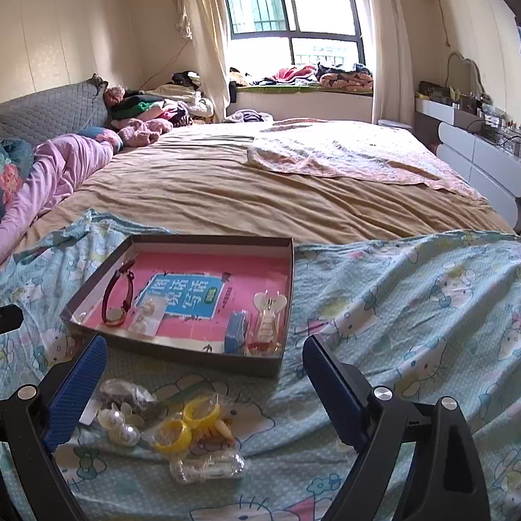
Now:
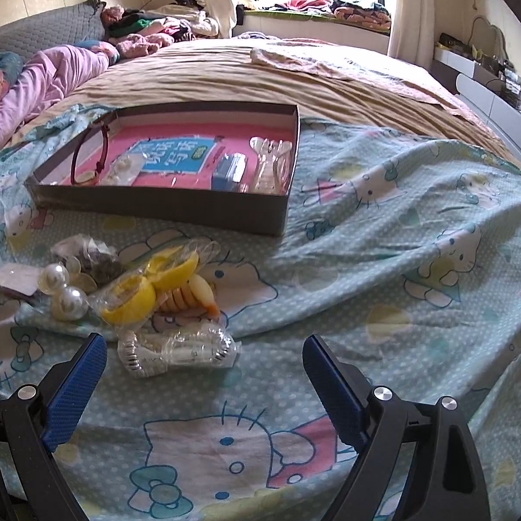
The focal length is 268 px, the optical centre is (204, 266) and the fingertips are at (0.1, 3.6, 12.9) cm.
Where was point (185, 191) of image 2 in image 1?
[206, 354]
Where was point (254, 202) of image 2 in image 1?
[257, 361]
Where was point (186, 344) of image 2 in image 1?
[215, 465]
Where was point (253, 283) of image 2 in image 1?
[258, 417]
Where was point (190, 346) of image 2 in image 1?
[218, 466]
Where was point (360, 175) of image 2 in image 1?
[343, 313]
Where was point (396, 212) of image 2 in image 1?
[370, 343]
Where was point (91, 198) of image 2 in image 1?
[125, 343]
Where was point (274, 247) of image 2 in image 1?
[273, 387]
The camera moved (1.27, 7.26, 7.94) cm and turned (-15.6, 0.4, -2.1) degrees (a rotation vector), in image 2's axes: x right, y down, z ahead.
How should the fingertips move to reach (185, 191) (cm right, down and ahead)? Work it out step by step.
Match in image 1: (206, 354)
Lens distortion: too large to triangulate
Depth by eye ≈ 19.8 cm
Right of the camera ≈ -1.5 cm
Down from the camera ≈ -5.7 cm
From the fingertips = (right, down, depth) - fingertips = (-1.5, -5.7, 19.8) - (0.1, 3.6, 12.9) = (-1.6, -9.3, 6.9) cm
Between the fingers? no
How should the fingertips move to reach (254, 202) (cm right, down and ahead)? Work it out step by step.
Match in image 1: (257, 361)
Lens distortion: too large to triangulate
Depth by eye ≈ 18.8 cm
Right of the camera ≈ 3.6 cm
Down from the camera ≈ -4.7 cm
From the fingertips = (right, down, depth) - fingertips = (3.6, -4.7, 18.8) - (0.1, 3.6, 12.9) = (3.5, -8.3, 5.9) cm
Between the fingers? no
